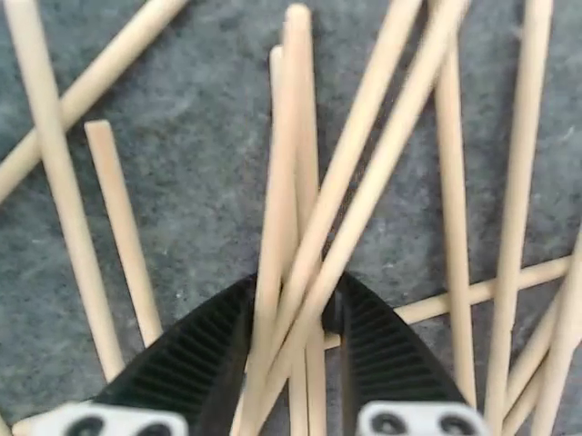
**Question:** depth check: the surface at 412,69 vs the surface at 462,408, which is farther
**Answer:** the surface at 412,69

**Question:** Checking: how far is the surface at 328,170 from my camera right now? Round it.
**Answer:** 11 cm

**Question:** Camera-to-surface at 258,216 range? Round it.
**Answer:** 11 cm

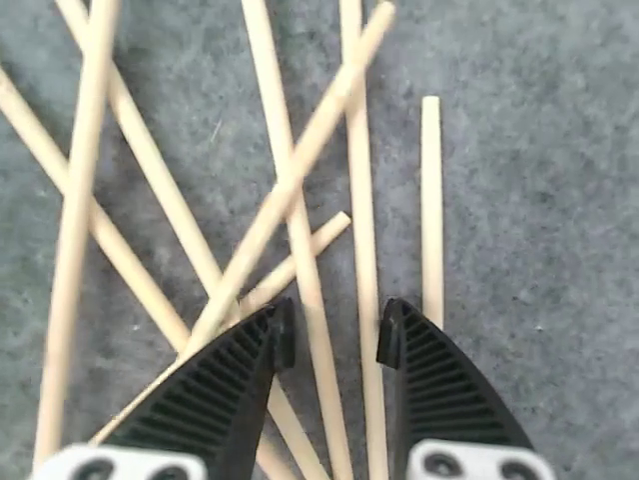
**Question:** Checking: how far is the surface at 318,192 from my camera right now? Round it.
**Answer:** 13 cm

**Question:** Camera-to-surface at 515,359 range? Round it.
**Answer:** 14 cm

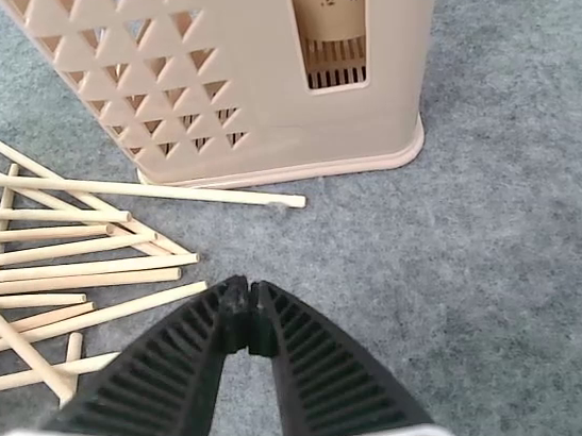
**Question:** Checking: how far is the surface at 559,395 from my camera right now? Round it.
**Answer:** 17 cm

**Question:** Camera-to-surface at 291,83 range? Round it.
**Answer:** 18 cm

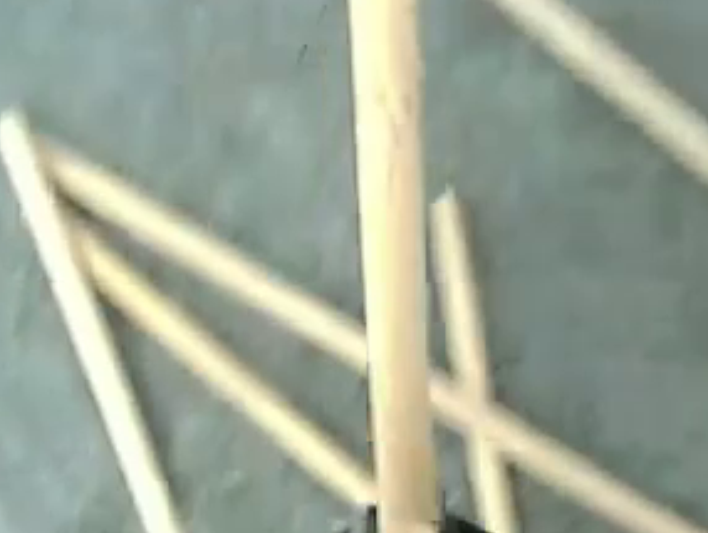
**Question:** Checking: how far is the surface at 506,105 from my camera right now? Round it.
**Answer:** 22 cm

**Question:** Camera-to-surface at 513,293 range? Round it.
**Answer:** 22 cm

